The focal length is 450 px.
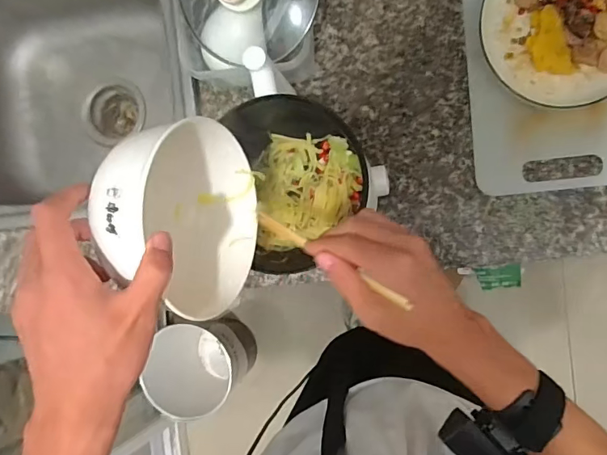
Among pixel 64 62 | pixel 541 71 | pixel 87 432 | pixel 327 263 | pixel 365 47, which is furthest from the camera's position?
pixel 64 62

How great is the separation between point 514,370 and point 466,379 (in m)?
0.039

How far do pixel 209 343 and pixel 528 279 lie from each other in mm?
1044

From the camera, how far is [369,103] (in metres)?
0.564

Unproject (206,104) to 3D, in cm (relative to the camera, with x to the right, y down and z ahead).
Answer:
(-11.7, -15.4, 62.1)

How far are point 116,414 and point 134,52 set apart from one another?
0.642 m

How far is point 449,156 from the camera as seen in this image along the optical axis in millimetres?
536

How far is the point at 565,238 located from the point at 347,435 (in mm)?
338

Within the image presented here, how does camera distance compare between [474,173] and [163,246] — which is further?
[474,173]

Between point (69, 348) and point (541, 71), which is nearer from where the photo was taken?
point (69, 348)

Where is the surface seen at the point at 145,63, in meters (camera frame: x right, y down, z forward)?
(-0.243, -0.258, 0.798)

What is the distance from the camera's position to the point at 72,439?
28.6cm

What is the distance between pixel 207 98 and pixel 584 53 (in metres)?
0.454

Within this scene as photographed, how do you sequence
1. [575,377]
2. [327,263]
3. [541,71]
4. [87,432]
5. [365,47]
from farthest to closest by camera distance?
[575,377] > [365,47] > [541,71] > [327,263] > [87,432]

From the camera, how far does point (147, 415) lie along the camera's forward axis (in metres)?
1.384

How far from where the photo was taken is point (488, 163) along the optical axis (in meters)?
0.530

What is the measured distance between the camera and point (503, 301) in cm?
142.1

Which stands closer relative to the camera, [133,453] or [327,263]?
[327,263]

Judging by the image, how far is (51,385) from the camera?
295 mm

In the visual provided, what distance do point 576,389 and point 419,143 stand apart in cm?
117.3

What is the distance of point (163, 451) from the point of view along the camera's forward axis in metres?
1.397

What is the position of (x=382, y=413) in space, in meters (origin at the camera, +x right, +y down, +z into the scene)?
(0.082, 0.190, 0.442)

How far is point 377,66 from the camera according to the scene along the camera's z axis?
56.3 cm
